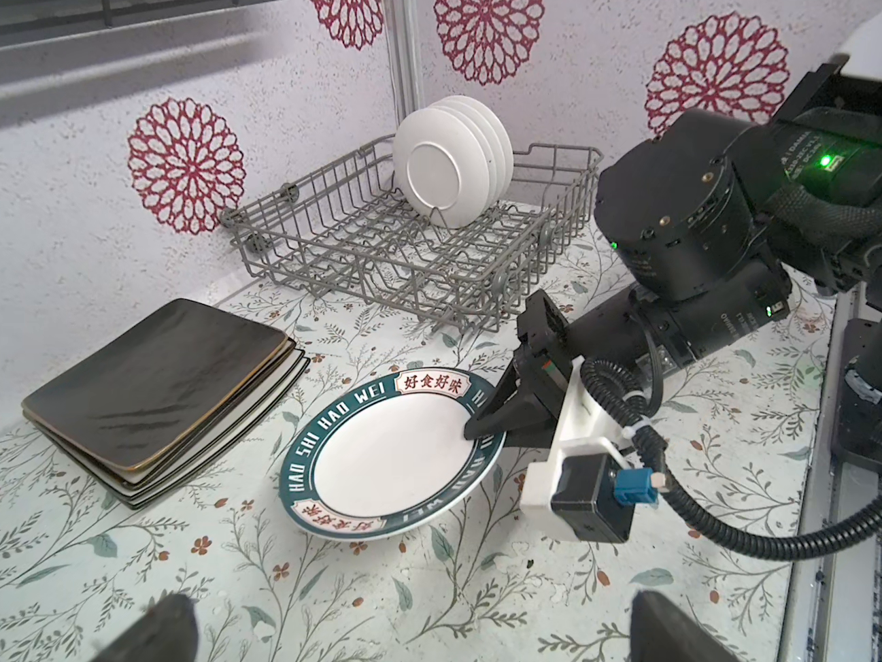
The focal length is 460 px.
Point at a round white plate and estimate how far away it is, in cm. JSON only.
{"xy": [441, 169], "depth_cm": 67.5}
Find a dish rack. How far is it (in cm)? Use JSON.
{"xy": [337, 232], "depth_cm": 83.4}
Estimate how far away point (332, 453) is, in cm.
38.4
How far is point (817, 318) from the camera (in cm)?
50.4
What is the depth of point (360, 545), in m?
0.37
